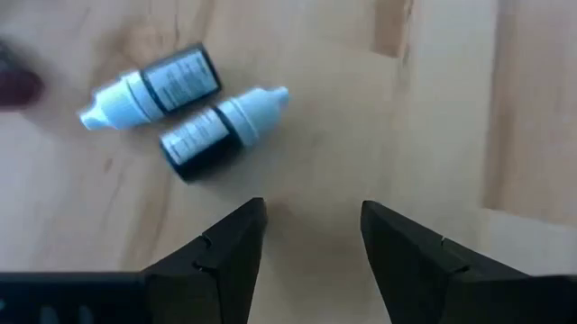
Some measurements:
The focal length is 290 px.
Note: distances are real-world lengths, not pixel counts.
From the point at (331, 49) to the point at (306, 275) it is 9.5 centimeters.
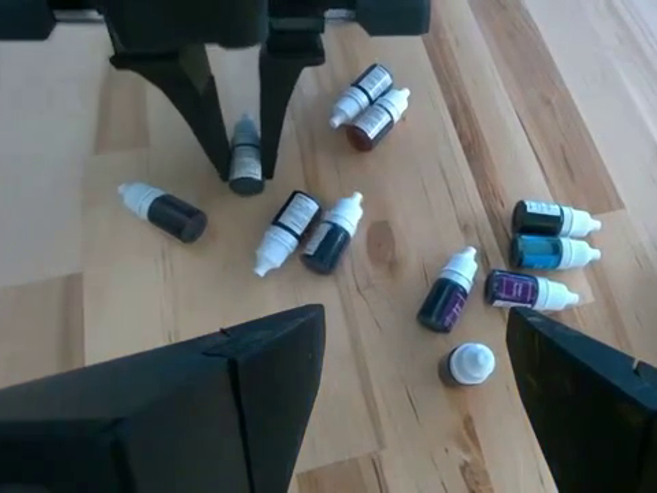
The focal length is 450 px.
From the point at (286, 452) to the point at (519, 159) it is 24.3 centimeters.
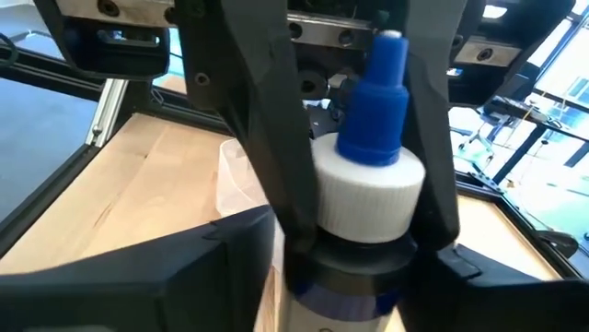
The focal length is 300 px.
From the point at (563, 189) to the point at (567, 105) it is 99.7 centimeters.
